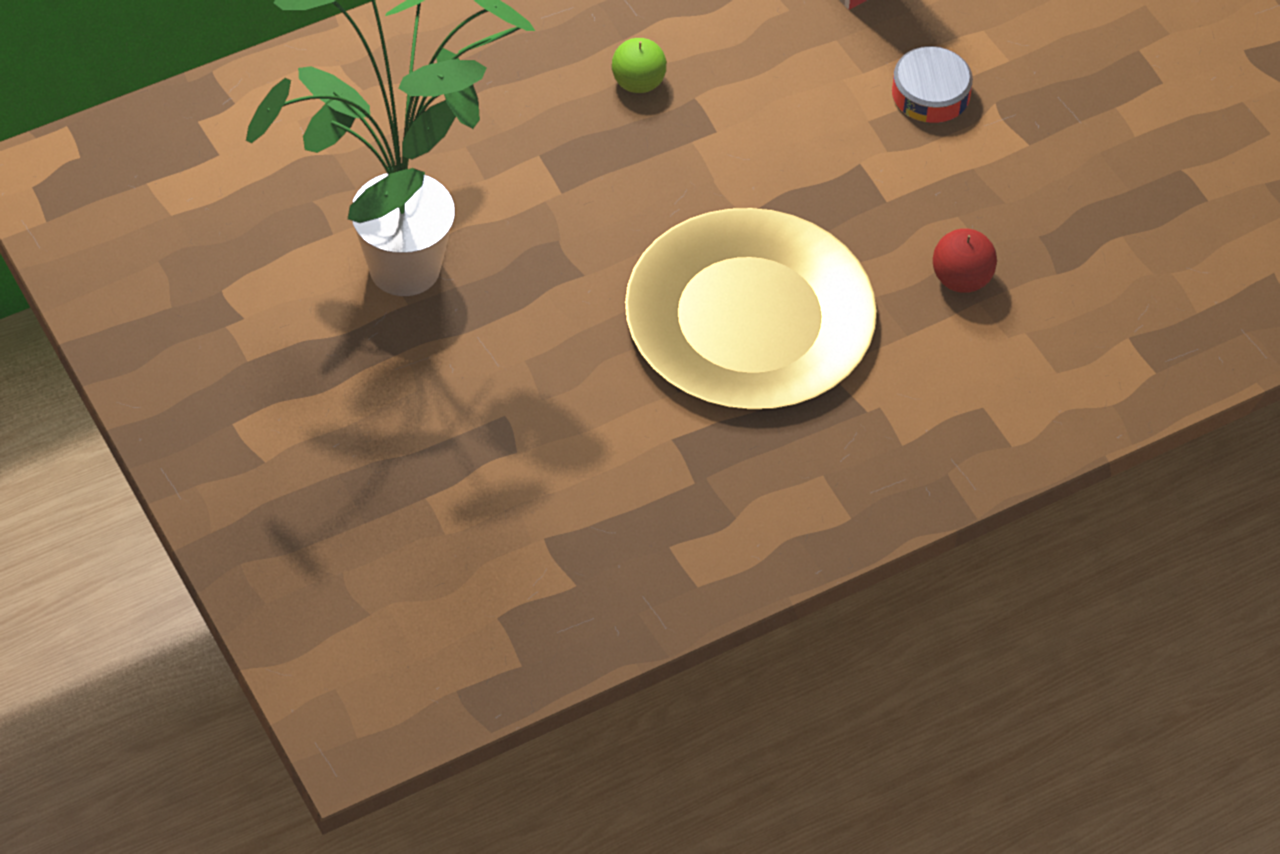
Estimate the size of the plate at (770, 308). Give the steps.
Real span ≈ 25.7 cm
Edge pixels: (626, 308), (875, 308)
Span in the image = 875 - 626 = 249 px
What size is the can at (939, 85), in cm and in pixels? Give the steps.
Real span ≈ 8.4 cm
Edge pixels: (893, 79), (970, 90)
Span in the image = √((970 - 893)² + (90 - 79)²) = 78 px
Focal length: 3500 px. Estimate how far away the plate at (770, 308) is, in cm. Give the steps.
Depth = focal length · real span / span in the image = 3500 · 25.7 / 249 = 361.2 cm
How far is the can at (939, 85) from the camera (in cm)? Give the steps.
Depth = focal length · real span / span in the image = 3500 · 8.4 / 78 = 376.9 cm
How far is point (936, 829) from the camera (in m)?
4.03
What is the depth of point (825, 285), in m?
3.63
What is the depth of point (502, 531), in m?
3.45
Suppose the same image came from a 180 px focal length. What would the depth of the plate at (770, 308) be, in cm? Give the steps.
Depth = focal length · real span / span in the image = 180 · 25.7 / 249 = 18.6 cm
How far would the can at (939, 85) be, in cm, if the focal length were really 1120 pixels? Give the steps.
Depth = focal length · real span / span in the image = 1120 · 8.4 / 78 = 120.6 cm
